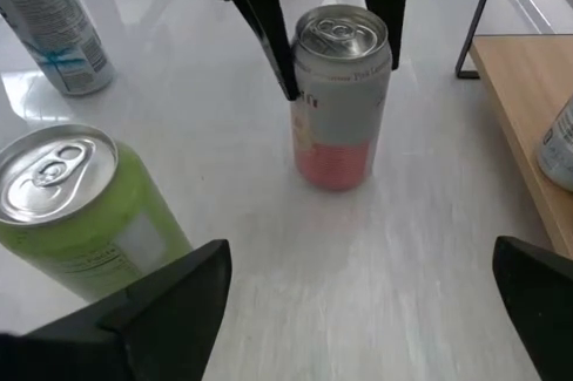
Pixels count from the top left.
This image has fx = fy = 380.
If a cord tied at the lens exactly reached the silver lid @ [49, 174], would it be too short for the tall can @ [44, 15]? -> yes
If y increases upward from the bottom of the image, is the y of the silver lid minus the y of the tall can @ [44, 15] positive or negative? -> negative
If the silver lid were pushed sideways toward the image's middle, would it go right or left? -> right
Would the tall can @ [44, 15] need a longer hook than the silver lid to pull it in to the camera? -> yes
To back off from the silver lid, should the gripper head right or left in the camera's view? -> right
